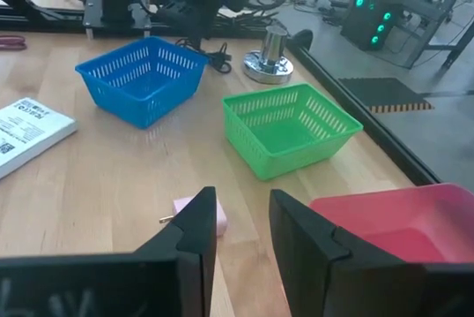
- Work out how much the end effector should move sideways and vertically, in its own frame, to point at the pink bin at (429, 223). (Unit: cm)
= right 21.9, then down 12.5
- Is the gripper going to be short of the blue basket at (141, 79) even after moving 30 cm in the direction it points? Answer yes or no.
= Yes
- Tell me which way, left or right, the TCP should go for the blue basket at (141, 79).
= left
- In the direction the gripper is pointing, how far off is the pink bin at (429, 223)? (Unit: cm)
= 17.4
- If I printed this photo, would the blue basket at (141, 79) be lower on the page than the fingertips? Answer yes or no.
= No
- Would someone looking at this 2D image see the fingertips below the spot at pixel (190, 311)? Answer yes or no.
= No
